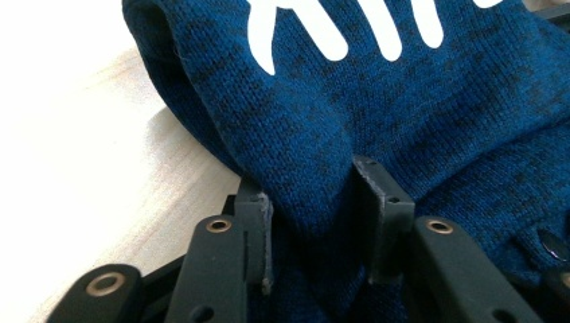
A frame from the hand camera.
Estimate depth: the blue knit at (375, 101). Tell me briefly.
10.9 cm, roughly.

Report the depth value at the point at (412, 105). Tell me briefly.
It's 11.8 cm away.

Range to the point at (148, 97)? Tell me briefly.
It's roughly 11.1 cm from the lens.

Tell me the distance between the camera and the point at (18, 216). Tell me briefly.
Close to 8.7 cm.

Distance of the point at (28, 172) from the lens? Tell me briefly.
Maybe 9.2 cm.

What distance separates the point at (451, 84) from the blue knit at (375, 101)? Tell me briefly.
4.1 cm or so.

